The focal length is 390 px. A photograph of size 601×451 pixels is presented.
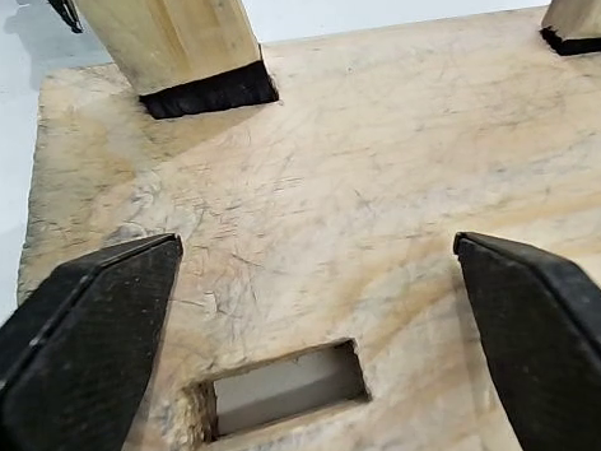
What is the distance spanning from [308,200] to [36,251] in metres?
0.072

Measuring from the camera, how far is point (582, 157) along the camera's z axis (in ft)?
0.383

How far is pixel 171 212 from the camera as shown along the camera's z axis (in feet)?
0.361

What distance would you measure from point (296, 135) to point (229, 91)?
0.109 feet

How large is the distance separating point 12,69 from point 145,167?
109 millimetres

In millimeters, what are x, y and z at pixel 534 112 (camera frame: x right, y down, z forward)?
(79, -38, 126)

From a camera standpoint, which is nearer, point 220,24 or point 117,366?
point 117,366

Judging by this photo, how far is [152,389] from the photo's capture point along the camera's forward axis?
88 mm

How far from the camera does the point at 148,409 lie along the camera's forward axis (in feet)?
0.282

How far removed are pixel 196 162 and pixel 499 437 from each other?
0.106 meters

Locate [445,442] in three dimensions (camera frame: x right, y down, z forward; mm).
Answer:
(32, 48, 84)

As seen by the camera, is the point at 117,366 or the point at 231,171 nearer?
the point at 117,366

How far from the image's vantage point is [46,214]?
4.33 inches

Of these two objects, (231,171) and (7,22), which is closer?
(231,171)

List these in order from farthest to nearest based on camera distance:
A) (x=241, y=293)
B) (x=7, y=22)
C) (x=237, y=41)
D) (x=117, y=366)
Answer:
1. (x=7, y=22)
2. (x=237, y=41)
3. (x=241, y=293)
4. (x=117, y=366)

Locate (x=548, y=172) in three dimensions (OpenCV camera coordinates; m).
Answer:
(0.075, -0.016, 0.114)

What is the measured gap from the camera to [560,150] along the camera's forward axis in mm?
118

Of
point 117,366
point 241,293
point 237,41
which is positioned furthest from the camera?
point 237,41

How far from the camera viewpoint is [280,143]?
121 mm

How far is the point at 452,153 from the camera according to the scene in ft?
0.384

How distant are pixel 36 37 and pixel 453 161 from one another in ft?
0.637

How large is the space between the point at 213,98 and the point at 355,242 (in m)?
0.075

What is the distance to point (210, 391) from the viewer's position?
9.2cm
